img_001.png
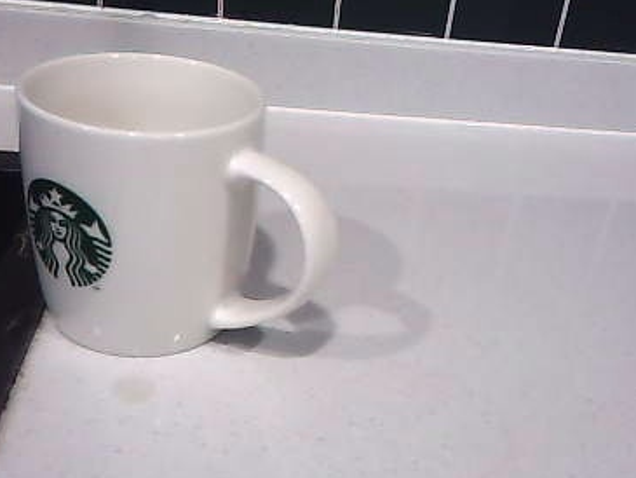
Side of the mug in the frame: left.
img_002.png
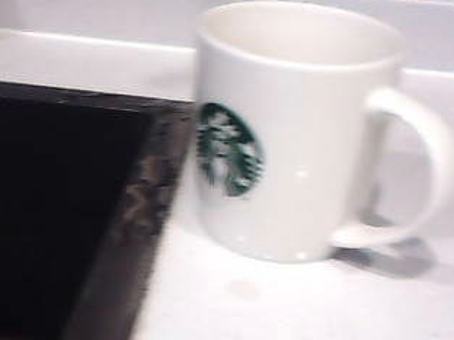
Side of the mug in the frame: right.
